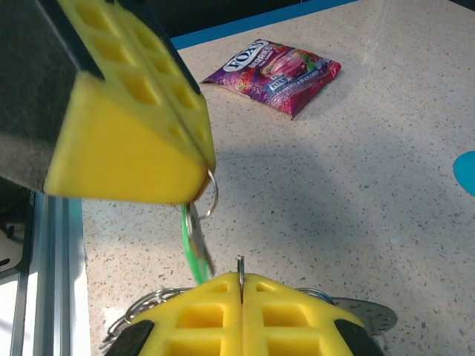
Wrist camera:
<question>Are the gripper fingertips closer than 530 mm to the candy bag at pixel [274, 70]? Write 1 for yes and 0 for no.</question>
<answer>1</answer>
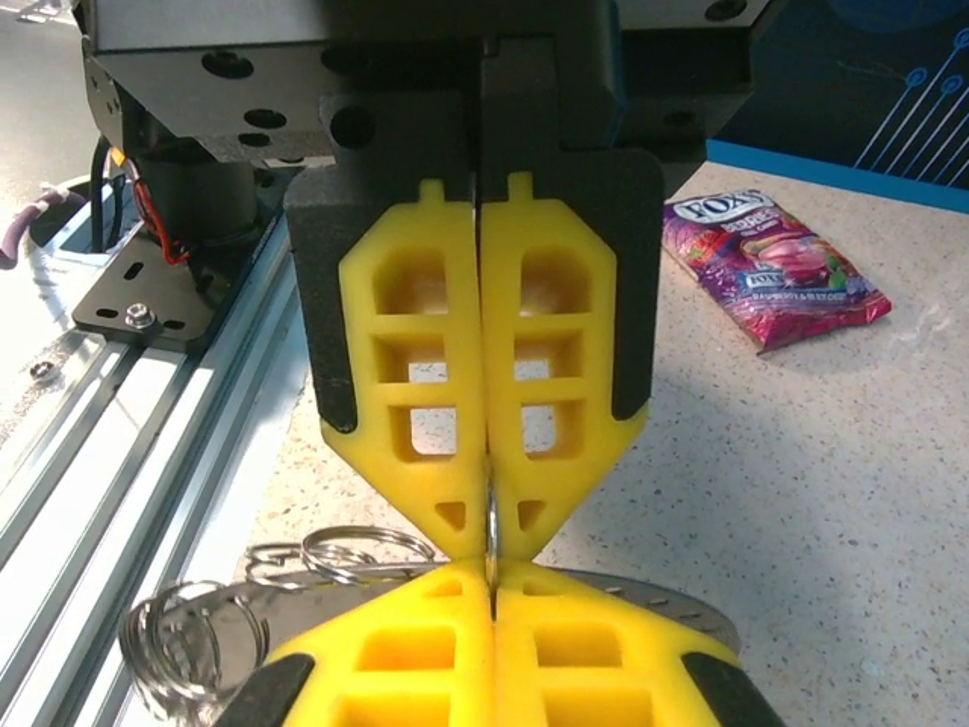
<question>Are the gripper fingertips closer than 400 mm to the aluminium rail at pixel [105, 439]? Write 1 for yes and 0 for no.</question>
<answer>1</answer>
